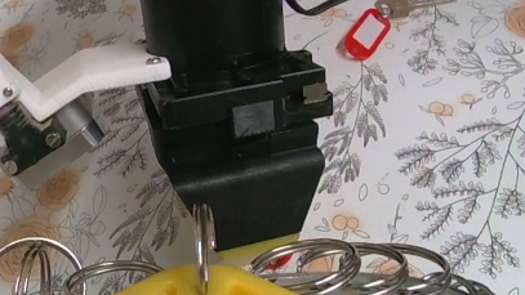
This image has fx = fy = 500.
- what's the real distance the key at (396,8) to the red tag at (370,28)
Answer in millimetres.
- ~37 mm
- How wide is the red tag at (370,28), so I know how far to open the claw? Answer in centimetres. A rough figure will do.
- ~2 cm
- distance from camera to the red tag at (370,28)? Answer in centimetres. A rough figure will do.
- ~35 cm
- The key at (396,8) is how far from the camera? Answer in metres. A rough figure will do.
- ~0.37 m
